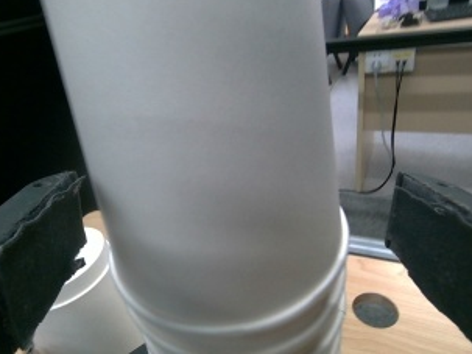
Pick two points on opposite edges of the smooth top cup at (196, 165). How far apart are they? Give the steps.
True size ≈ 6.9 cm
Endpoints: (91, 178), (334, 149)
Apparent size = √((334 − 91)² + (178 − 149)²) = 245 px
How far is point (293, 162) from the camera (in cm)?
8.9
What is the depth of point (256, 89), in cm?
8.0
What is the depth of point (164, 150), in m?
0.08
